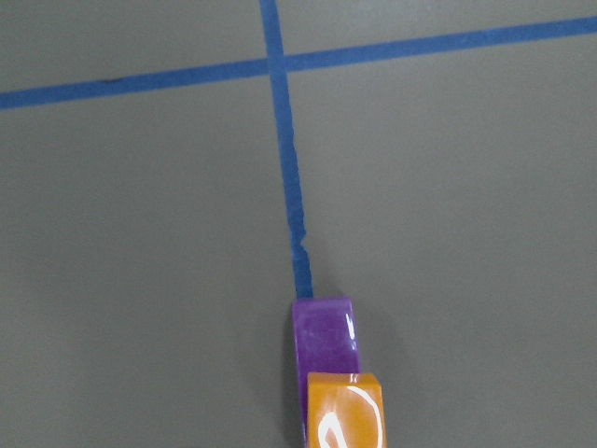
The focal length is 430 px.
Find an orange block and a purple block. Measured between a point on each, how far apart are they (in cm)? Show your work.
Orange block: pixel (344, 411), depth ≈ 18.0 cm
Purple block: pixel (324, 337), depth ≈ 21.8 cm
Difference across the image ≈ 2.1 cm
Depth difference = 21.8 - 18.0 = 3.8 cm
Total distance = √(difference across the image² + depth difference²) = √(2.1² + 3.8²) = 4.3 cm
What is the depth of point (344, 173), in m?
0.25
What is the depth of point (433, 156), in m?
0.25
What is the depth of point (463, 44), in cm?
25.2
